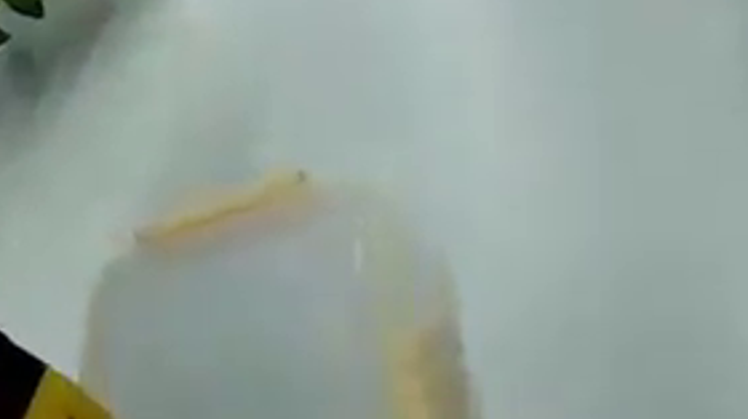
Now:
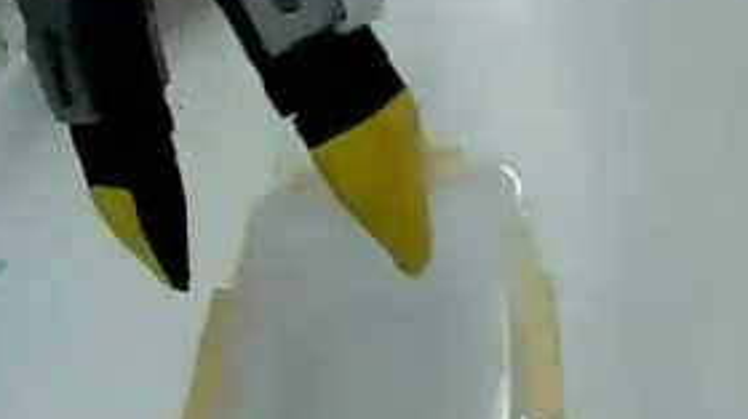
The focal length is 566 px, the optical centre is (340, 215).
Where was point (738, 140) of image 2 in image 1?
[696, 84]
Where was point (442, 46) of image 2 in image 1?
[333, 36]
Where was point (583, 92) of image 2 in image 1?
[500, 59]
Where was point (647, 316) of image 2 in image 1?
[612, 336]
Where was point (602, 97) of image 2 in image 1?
[523, 61]
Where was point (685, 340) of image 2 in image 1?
[663, 359]
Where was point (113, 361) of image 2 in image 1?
out of view
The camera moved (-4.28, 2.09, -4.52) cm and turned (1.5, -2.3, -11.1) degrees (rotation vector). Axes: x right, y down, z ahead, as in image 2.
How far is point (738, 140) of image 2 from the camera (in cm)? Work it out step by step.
Same point in image 1: (696, 84)
Lens distortion: too large to triangulate
Estimated depth ≈ 25.5 cm
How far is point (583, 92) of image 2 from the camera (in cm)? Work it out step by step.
Same point in image 1: (500, 59)
Lens distortion: too large to triangulate
Estimated depth ≈ 31.5 cm
